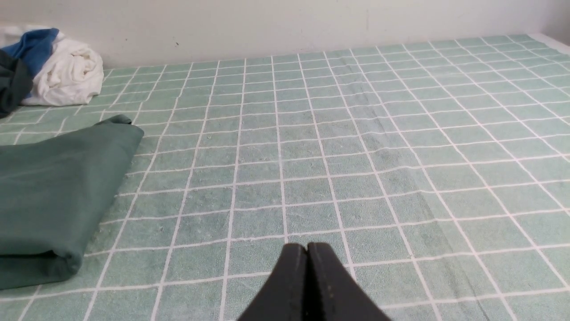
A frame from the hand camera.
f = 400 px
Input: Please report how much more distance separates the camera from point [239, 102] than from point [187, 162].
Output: 13.7 cm.
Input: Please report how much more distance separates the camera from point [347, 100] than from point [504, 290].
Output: 28.8 cm.
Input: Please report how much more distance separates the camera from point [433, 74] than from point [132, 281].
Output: 32.2 cm.
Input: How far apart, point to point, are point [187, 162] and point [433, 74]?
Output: 40.9 cm.
